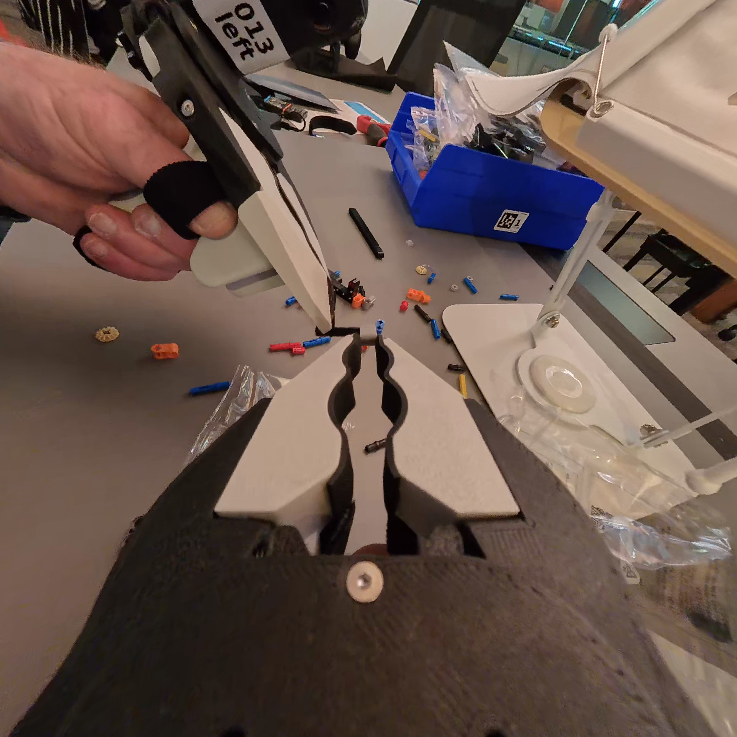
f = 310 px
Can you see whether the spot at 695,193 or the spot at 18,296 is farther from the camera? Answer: The spot at 18,296
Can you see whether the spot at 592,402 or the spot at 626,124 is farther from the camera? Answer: The spot at 592,402
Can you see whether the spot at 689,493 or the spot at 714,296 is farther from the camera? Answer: The spot at 714,296
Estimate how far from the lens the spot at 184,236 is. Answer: 14.4 centimetres
